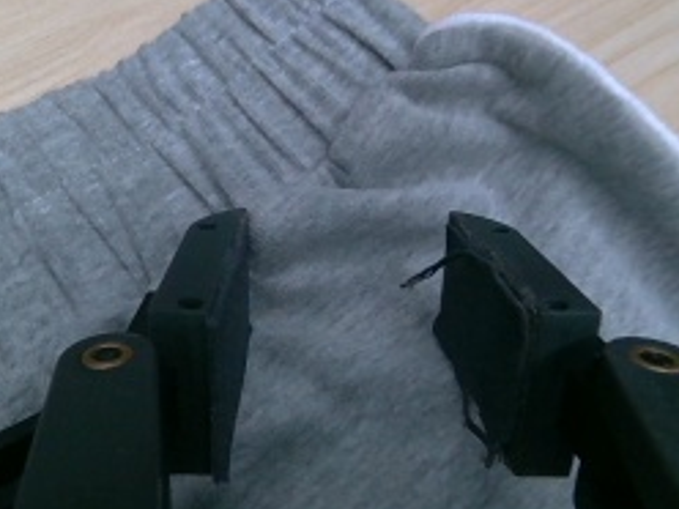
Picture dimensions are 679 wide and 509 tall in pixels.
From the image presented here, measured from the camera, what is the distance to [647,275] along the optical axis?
13.8 cm

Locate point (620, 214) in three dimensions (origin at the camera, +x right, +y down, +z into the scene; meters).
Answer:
(0.064, -0.009, 0.141)

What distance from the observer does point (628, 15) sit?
0.205 m

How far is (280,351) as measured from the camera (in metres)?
0.111

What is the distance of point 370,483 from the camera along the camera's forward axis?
3.99 inches

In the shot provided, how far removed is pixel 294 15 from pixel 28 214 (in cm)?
9.1

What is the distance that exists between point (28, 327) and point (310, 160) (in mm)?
69

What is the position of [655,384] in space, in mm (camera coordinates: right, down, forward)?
(34, 14, 67)

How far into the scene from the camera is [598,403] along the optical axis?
2.81 inches

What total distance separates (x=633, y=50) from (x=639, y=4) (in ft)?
0.078

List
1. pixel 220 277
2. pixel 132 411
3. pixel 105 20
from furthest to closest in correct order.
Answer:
1. pixel 105 20
2. pixel 220 277
3. pixel 132 411

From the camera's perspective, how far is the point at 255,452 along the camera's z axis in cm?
10.1

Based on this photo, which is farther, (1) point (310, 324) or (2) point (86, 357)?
(1) point (310, 324)

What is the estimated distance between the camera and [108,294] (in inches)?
4.40

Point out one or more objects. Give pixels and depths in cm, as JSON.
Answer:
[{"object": "ribbed elastic waistband", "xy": [58, 192], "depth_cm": 12.2}]

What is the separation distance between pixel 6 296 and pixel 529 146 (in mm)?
118

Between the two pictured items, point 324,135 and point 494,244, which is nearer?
point 494,244

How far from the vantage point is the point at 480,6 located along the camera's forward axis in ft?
0.627
